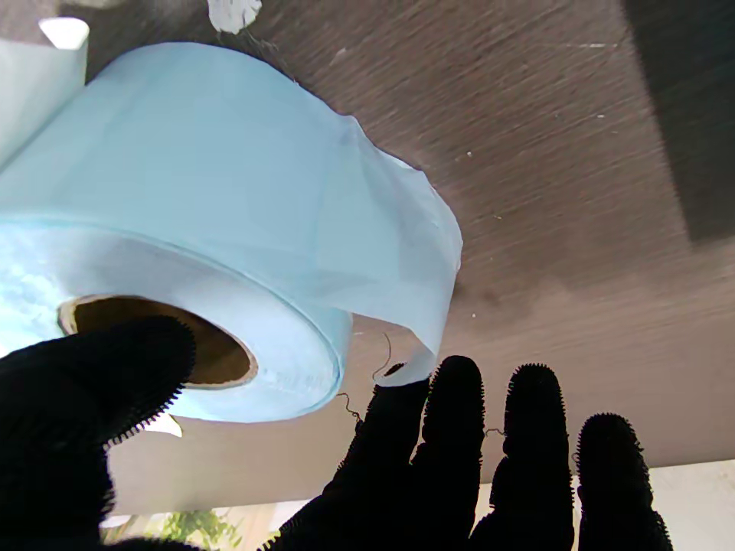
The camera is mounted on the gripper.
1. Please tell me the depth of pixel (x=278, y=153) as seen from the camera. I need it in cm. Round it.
10 centimeters
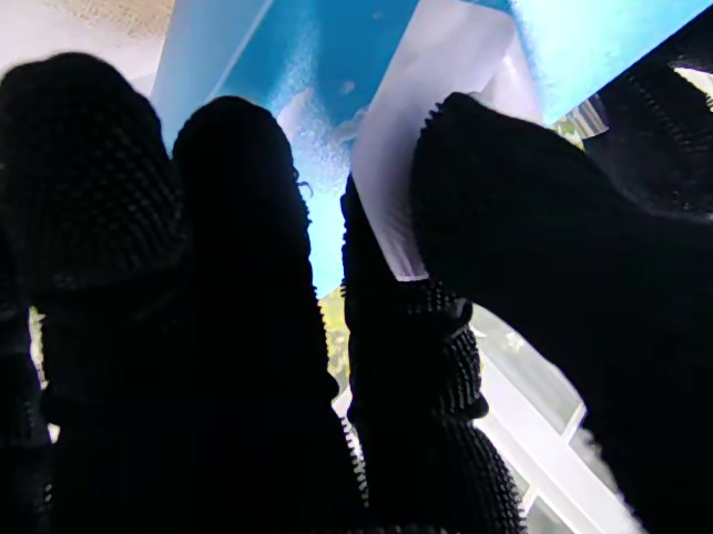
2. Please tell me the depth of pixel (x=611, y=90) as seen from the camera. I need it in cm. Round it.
12 centimeters
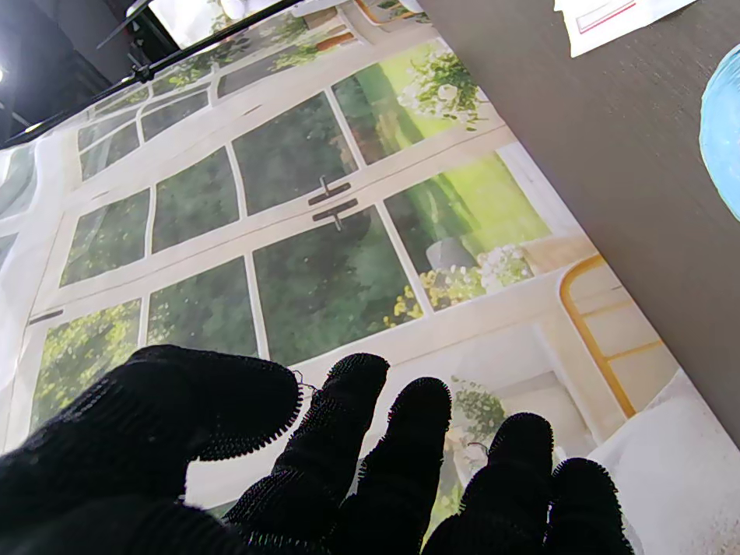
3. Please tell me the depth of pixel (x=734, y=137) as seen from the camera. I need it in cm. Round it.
18 centimeters
